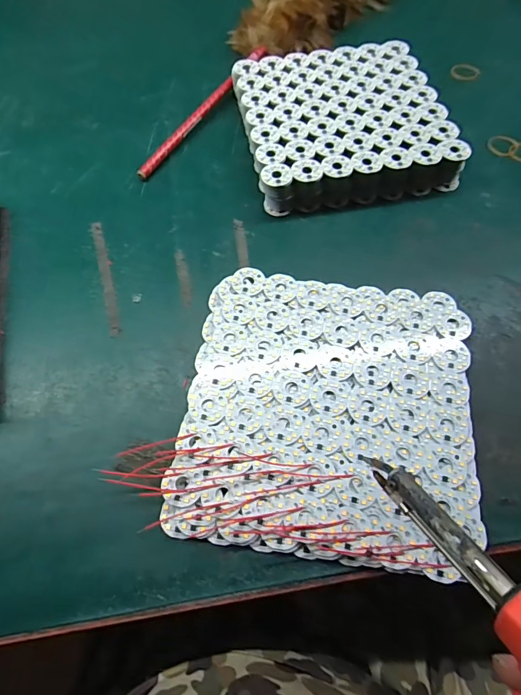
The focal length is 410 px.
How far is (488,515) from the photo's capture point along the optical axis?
31.3cm

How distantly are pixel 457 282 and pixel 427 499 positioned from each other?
0.24m

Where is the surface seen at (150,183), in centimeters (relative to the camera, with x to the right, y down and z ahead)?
(-12.4, -18.3, 45.8)

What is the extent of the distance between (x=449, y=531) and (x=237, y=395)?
17.3 centimetres

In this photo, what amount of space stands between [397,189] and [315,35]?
27.3cm

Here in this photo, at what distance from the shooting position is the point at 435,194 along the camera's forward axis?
1.476ft

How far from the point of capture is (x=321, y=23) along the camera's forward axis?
54.1 centimetres

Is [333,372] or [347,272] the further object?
[347,272]

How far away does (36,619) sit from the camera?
0.28 metres

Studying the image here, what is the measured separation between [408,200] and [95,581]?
1.476ft

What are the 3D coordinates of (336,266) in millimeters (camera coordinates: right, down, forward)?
(74, -80, 407)

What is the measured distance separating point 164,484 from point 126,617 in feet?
0.29

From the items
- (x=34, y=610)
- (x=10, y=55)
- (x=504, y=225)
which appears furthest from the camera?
(x=10, y=55)

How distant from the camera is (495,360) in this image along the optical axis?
0.36 metres

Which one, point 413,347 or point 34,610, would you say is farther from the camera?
point 413,347

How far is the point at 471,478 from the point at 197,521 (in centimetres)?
20.2

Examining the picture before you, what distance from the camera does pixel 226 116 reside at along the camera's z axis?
51.0cm

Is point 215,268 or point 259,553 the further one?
point 215,268

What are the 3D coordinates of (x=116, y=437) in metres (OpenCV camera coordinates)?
(-0.116, 0.072, 0.334)

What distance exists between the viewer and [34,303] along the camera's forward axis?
0.39 m

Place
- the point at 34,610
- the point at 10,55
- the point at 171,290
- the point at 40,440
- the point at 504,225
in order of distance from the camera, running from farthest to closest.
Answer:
the point at 10,55 → the point at 504,225 → the point at 171,290 → the point at 40,440 → the point at 34,610

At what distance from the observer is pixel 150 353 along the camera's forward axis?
369 millimetres

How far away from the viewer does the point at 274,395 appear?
1.103 feet
